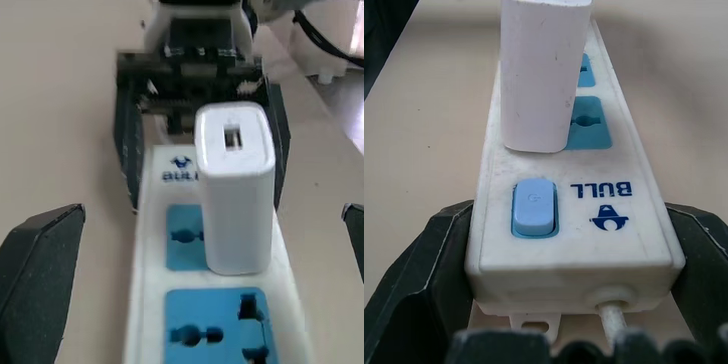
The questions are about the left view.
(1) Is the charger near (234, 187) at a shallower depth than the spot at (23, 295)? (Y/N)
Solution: N.
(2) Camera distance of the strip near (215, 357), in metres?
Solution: The strip near (215, 357) sits about 0.114 m away.
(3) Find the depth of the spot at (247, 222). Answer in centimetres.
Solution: Somewhere near 12.3 cm.
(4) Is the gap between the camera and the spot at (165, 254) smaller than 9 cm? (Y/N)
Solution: N.
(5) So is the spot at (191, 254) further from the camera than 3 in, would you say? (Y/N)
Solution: Y.
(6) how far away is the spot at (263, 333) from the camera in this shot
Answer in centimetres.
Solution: Estimated at 11.8 cm.
